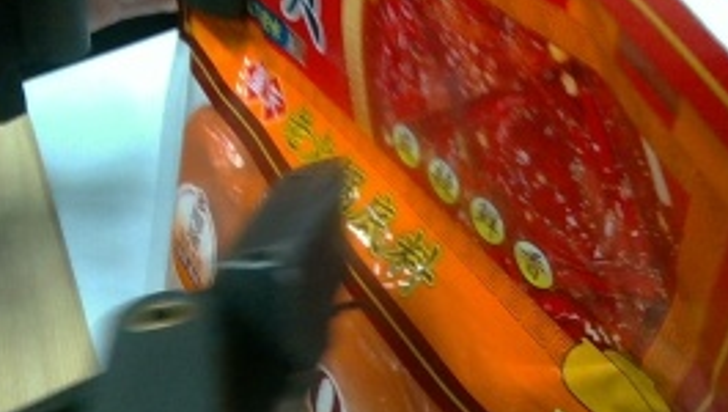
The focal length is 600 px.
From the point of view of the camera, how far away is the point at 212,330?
7.2 cm

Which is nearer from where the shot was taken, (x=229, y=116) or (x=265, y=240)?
(x=265, y=240)

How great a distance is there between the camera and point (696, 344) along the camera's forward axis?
0.245 feet

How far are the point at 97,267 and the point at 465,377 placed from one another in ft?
0.999

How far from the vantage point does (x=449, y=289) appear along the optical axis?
0.321 feet

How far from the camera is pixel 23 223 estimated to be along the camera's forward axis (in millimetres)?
405

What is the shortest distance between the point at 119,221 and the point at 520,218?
1.101 ft

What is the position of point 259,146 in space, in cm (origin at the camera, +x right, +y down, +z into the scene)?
(-2.6, -1.5, 15.6)

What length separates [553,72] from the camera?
7.6cm

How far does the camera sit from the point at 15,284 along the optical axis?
1.209ft

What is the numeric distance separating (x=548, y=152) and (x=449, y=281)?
0.094 ft

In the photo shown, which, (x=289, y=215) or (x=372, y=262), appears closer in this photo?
(x=289, y=215)

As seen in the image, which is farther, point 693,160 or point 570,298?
point 570,298

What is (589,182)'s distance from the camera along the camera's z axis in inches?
3.08

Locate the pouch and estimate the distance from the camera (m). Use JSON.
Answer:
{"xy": [517, 166], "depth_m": 0.086}

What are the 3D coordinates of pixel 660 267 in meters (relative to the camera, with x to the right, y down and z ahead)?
(0.039, 0.008, 0.075)

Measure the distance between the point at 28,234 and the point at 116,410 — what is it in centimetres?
38.0

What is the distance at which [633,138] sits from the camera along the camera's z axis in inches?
2.80
